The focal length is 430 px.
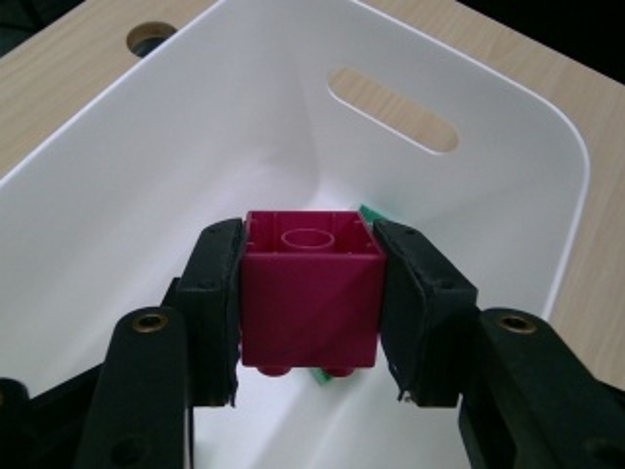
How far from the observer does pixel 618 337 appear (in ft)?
1.063

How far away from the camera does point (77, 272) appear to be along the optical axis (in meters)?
0.210

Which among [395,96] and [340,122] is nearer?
[340,122]

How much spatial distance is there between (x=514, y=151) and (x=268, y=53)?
14.3cm

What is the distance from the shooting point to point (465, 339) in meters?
0.072

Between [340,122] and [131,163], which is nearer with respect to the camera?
[131,163]

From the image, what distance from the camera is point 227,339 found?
0.073m

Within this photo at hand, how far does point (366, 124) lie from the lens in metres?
0.264

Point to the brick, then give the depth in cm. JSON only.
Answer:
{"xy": [309, 294], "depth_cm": 8.6}

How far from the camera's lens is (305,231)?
9.8 centimetres

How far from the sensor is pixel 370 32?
21.6 centimetres

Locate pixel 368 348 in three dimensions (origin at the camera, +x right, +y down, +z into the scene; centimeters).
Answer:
(1.2, 2.5, 9.3)

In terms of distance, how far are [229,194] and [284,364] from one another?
0.234 meters

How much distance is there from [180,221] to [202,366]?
0.736 feet

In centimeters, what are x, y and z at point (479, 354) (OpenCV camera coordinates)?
(2.6, 1.9, 6.8)

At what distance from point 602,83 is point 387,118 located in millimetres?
231

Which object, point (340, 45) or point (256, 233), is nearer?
point (256, 233)

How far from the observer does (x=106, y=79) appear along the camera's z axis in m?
0.351
